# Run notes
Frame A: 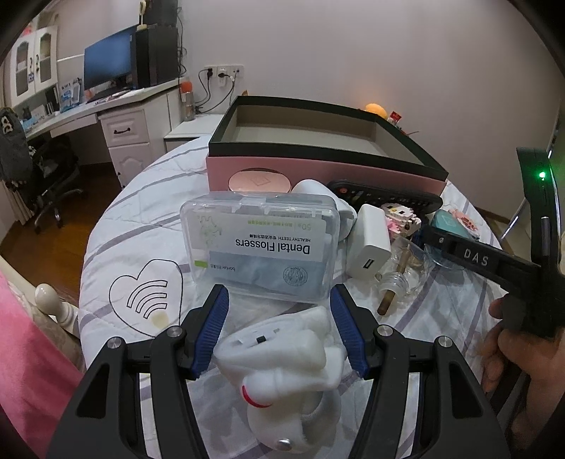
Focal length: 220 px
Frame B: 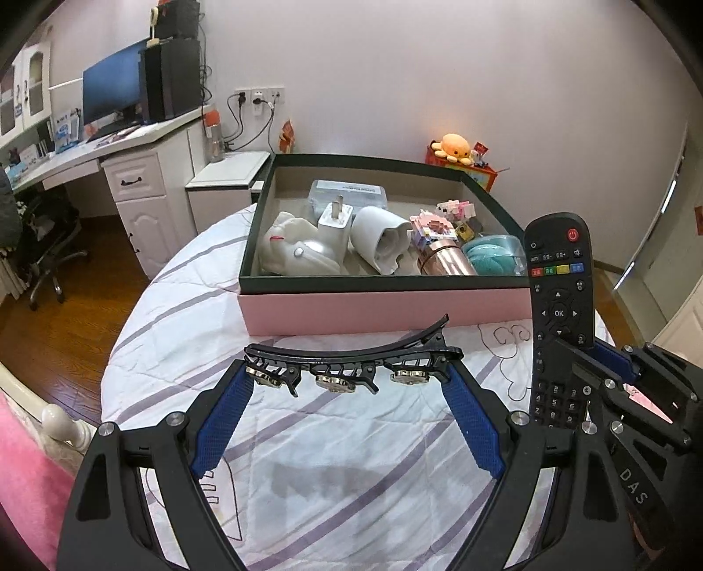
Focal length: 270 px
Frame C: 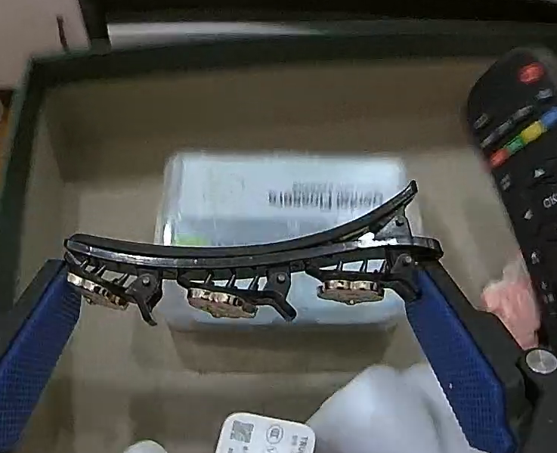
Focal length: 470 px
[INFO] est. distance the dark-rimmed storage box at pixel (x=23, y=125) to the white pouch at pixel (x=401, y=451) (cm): 15.4
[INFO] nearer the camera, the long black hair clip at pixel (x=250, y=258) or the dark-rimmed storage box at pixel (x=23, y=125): long black hair clip
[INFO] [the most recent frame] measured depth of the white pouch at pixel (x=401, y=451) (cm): 10.6
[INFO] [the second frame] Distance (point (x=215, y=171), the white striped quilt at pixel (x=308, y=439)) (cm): 121.7
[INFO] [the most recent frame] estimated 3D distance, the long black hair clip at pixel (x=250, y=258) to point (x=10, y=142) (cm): 9.0
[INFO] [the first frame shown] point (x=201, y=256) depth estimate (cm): 12.4
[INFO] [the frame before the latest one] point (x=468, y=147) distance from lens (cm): 102.1
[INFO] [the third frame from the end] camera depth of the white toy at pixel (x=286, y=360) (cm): 7.1
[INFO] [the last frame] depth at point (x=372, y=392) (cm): 11.6
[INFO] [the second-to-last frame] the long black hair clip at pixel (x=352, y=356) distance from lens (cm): 10.4
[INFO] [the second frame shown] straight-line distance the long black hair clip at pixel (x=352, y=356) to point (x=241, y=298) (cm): 9.6
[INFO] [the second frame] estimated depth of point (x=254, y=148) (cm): 119.5
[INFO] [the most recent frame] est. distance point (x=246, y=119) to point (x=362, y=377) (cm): 11.5
